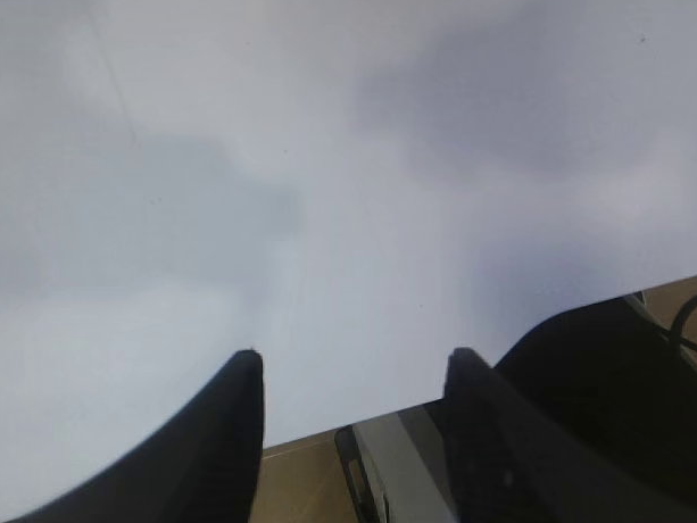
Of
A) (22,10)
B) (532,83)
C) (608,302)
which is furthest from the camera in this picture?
(608,302)

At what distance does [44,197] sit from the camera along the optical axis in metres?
0.23

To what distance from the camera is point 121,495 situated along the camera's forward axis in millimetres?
69

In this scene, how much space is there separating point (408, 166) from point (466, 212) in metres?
0.03

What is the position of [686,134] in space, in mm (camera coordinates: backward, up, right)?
(-254, 57, 152)

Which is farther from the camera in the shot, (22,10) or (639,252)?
(639,252)

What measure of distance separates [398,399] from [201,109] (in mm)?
153

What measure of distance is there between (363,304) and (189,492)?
0.18 metres

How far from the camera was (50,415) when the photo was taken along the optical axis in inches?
9.44

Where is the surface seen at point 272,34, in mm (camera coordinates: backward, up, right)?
(-225, 92, -31)

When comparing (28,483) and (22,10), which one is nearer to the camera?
(22,10)

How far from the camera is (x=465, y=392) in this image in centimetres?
10.3

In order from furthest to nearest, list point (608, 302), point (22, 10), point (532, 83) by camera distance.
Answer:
point (608, 302) → point (532, 83) → point (22, 10)

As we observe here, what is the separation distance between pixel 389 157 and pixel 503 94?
0.06 m

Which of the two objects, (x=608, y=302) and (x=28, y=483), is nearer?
(x=28, y=483)

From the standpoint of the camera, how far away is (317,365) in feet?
0.82

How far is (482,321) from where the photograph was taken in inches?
10.10

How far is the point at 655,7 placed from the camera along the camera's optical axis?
24.3cm

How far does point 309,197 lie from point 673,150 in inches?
6.52

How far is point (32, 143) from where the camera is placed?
0.726 feet

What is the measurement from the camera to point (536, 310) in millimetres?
259

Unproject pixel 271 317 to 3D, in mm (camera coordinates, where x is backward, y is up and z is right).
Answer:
(-245, -25, -34)

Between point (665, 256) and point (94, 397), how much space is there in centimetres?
26.2
